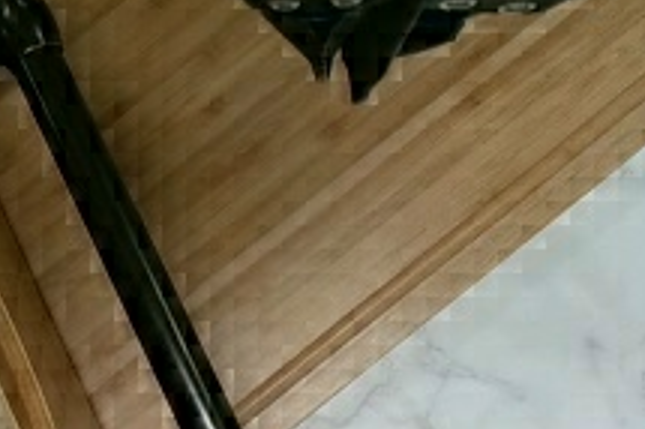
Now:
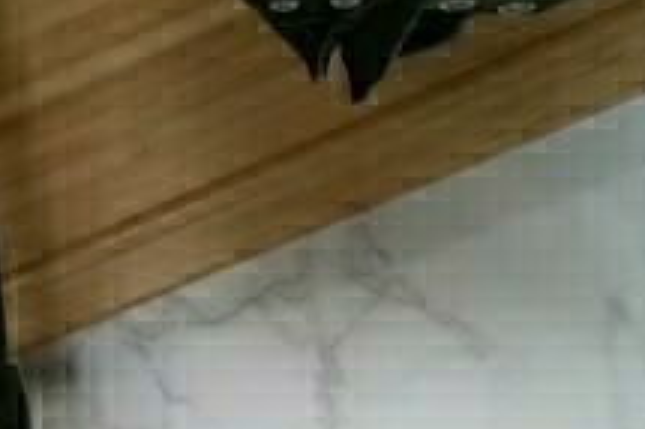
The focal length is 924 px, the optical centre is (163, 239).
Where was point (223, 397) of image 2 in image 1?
out of view
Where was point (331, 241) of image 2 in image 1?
[403, 350]
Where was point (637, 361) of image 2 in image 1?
[615, 373]
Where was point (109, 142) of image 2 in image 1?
[243, 327]
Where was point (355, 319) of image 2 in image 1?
[435, 397]
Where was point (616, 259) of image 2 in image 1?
[582, 313]
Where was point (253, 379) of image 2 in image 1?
out of view
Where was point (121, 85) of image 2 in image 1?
[239, 288]
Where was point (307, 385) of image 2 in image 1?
out of view
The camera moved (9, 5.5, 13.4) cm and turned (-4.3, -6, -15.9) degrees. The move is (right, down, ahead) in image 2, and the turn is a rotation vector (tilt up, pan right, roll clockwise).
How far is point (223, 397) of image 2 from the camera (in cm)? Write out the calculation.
Same point in image 1: out of view, so can't triangulate
Estimated depth ≈ 29.2 cm
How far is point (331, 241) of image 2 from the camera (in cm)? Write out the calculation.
Same point in image 1: (403, 350)
Lens distortion: small
Corrected for the turn = (403, 350) rotated by (4.3, 6, 15.9) degrees = (474, 360)
Shift in x = 474 − 331 = 143 px
Pixels from centre = 474 − 163 = 311 px
Depth = (focal length × move right − pixels from centre × move ahead) / shift = (924 × 9 − 311 × 13.4) / 143 = (8316 − 4167.4) / 143 = 4148.6 / 143 = 29.0 cm
